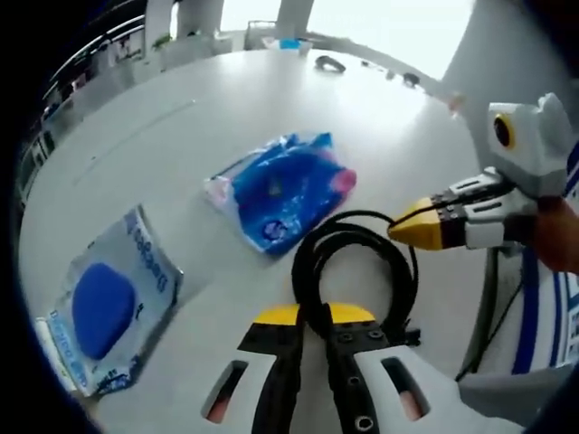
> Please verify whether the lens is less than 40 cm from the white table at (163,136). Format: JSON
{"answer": true}
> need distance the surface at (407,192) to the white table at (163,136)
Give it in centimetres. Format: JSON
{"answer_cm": 36.6}
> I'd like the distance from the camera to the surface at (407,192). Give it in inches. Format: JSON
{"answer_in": 9.0}
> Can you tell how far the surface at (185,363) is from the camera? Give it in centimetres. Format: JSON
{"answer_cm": 9.1}
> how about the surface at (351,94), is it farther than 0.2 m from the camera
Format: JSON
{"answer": true}
